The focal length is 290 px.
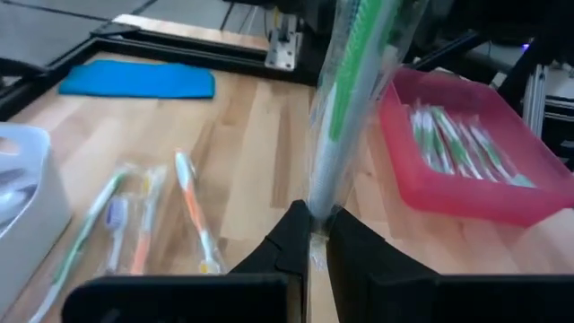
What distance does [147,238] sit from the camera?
0.254m

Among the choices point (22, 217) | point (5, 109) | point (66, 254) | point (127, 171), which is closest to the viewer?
point (22, 217)

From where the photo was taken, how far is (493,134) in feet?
1.468

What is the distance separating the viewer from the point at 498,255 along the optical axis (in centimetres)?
30.8

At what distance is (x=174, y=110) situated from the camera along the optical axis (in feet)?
1.306

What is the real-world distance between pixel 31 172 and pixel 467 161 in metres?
0.483

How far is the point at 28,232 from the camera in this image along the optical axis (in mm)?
206

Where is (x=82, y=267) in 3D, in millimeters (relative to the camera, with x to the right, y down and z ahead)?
(-164, 82, 228)

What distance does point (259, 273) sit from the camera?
5.9 centimetres

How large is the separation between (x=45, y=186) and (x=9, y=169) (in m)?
0.047

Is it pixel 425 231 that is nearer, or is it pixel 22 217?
pixel 22 217

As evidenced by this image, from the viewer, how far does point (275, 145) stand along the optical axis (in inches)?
14.91

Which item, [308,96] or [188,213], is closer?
[188,213]

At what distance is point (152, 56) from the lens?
486mm

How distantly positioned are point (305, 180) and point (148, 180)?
6.66 inches

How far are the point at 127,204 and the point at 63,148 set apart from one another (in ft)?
0.406

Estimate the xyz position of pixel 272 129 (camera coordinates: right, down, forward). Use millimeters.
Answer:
(-24, -48, 404)

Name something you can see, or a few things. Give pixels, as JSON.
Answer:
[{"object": "clear wrapper", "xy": [345, 100]}]
